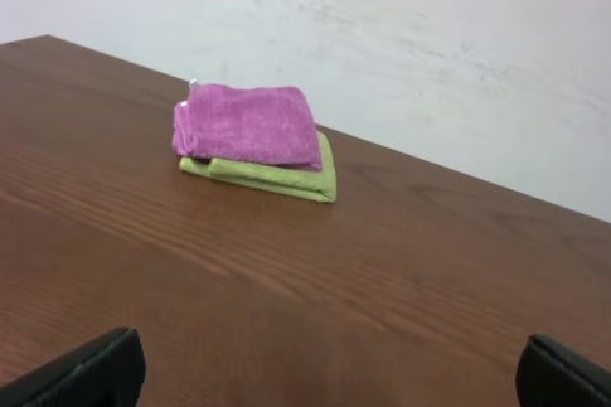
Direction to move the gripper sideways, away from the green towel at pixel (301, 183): right.
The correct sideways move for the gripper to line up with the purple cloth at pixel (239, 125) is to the left.
